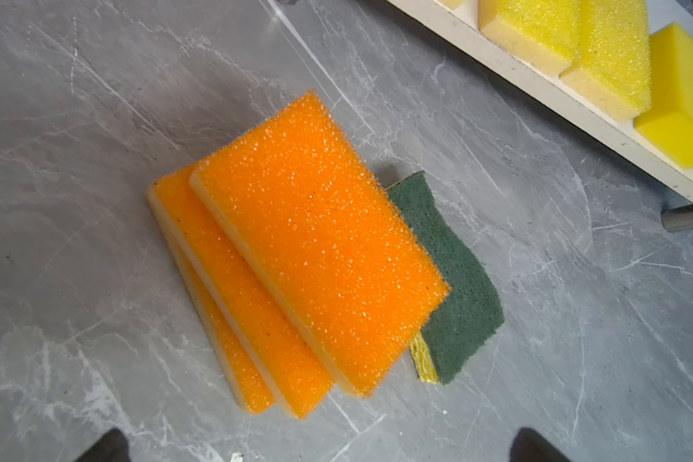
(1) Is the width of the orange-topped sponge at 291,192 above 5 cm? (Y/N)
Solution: Y
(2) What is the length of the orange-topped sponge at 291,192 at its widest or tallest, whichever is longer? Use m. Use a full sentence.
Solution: Taking its longest dimension, the orange-topped sponge at 291,192 measures about 0.112 m.
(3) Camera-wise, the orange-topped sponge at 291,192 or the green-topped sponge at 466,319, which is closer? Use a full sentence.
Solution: For the orange-topped sponge at 291,192 versus the green-topped sponge at 466,319, closer to the camera is the orange-topped sponge.
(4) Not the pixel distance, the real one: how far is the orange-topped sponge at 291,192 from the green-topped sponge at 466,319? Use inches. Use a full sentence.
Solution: The vector from the orange-topped sponge at 291,192 to the green-topped sponge at 466,319 has a length of 5.8 in.
